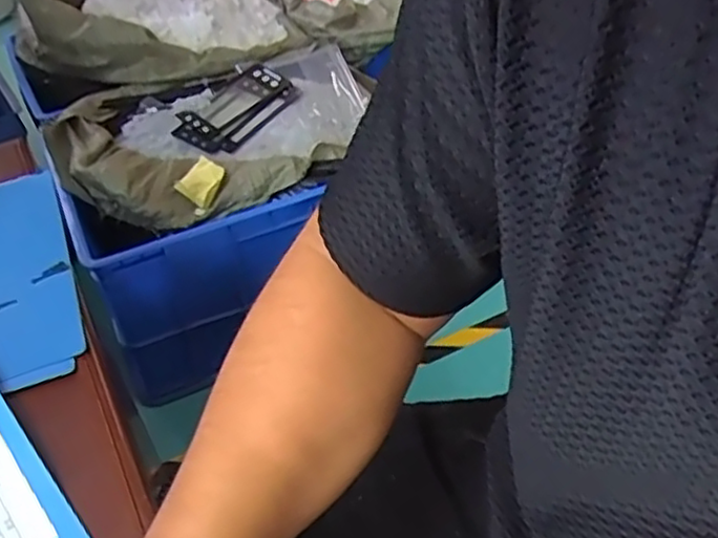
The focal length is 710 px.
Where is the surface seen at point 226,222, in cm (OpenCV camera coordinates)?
(-20.1, -7.0, 106.8)

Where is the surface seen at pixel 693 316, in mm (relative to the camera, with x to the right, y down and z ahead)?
(104, 15, 229)

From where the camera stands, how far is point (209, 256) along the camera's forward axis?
1.081m

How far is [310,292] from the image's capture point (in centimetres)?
36.1

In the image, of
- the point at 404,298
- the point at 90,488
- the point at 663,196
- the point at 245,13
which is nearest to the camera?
the point at 663,196

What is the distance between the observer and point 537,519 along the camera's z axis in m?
0.365

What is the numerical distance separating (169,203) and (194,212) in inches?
1.65

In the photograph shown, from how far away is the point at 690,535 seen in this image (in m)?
0.277

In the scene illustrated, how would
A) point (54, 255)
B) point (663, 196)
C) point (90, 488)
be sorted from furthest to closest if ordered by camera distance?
point (54, 255)
point (90, 488)
point (663, 196)

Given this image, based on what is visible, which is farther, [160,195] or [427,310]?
[160,195]

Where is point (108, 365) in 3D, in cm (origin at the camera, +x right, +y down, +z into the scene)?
(-42.0, 16.2, 116.6)

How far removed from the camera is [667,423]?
25.4cm

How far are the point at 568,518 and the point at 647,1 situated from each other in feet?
0.768

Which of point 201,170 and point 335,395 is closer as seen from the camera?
point 335,395

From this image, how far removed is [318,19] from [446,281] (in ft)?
4.247

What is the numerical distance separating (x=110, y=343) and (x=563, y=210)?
1.016 meters

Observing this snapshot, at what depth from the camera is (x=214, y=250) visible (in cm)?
107.7

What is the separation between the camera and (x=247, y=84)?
1.269 meters

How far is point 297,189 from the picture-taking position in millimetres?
1120

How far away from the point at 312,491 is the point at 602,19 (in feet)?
0.791

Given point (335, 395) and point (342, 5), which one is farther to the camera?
point (342, 5)

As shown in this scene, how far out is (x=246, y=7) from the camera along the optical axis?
5.084ft

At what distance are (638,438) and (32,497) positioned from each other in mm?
326
